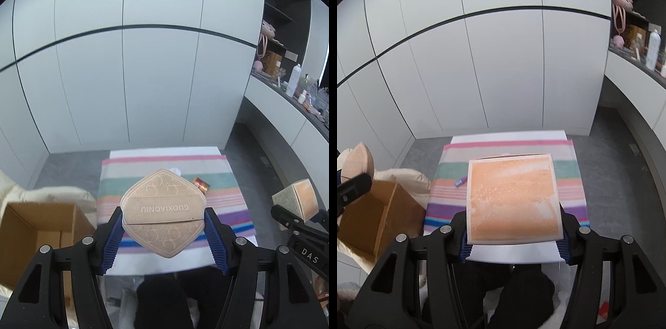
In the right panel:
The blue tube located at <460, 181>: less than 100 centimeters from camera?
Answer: yes
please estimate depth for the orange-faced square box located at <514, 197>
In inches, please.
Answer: 3.2 inches
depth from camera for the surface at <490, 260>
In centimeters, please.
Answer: 39.5 centimeters
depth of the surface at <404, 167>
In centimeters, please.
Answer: 133.3 centimeters
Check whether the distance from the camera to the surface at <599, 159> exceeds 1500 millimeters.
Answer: no
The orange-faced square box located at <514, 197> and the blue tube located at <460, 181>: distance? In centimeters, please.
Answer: 51.4 centimeters
